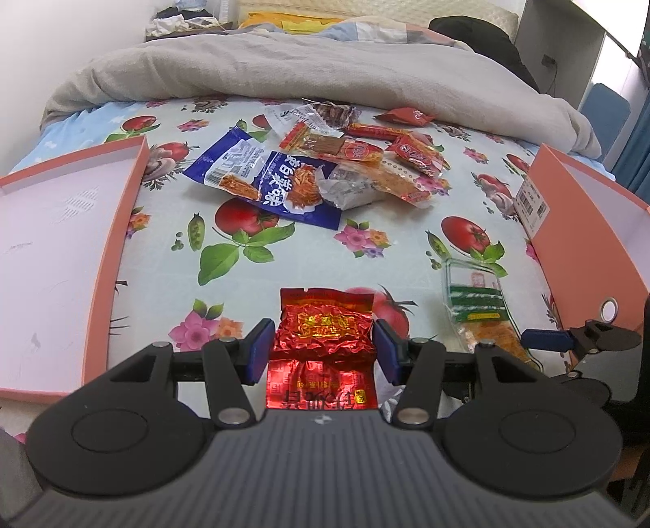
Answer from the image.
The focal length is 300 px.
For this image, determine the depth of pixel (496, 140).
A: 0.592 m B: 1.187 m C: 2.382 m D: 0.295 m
A

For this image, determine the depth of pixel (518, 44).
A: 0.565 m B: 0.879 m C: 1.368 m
C

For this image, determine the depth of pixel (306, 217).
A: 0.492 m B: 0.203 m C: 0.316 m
C

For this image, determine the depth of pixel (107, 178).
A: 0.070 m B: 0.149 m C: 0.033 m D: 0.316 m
D

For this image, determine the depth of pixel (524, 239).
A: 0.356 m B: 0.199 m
A

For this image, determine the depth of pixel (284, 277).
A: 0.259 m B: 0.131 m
A

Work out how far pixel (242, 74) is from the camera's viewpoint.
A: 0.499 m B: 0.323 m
A

